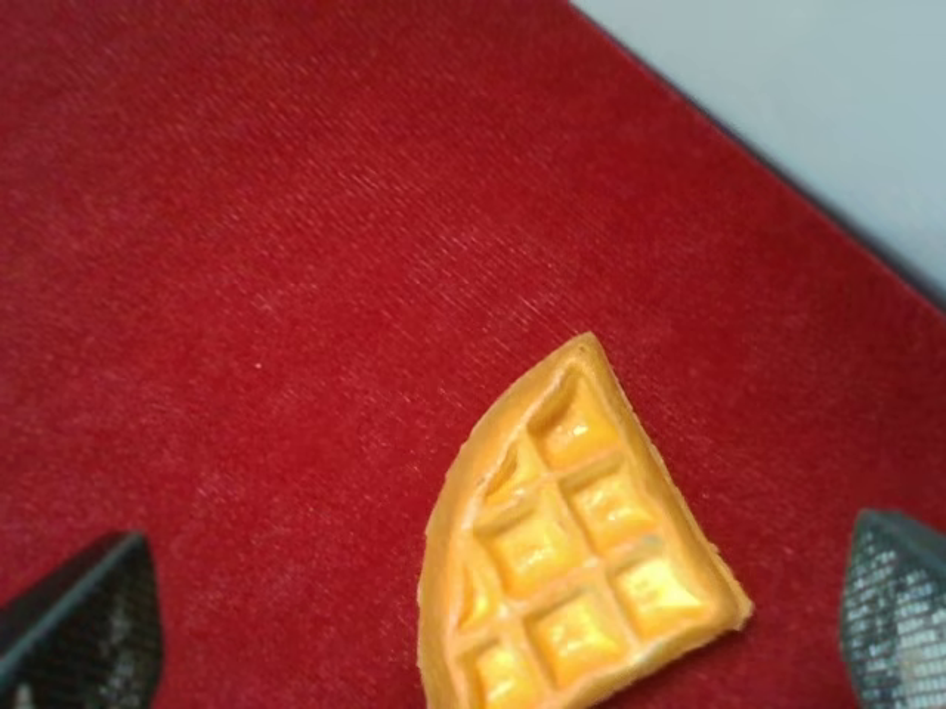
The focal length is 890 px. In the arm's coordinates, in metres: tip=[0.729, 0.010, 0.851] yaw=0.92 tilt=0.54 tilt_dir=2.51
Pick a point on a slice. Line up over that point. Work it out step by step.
Slice: pixel (572, 576)
Going straight down, the gripper lands at: (493, 548)
Error right in the image ≈ 0.018 m
Error up in the image ≈ -0.006 m
Image right, in the arm's axes = (cos(yaw), sin(yaw)) = (cos(0.92), sin(0.92)) = (0.606, 0.796)
Image up, in the arm's axes = (-sin(yaw), cos(yaw)) = (-0.796, 0.606)
Move = error right × image right + error up × image up = 0.018 × (0.606, 0.796) + (-0.006) × (-0.796, 0.606) = (0.016, 0.011) m
Target = tip + move = (0.729, 0.010) + (0.016, 0.011) = (0.745, 0.021) m
Length of the move = √(0.016² + 0.011²) = 0.019 m
Lined up before the move (within 0.02 m)? 0.019 < 0.02, so yes
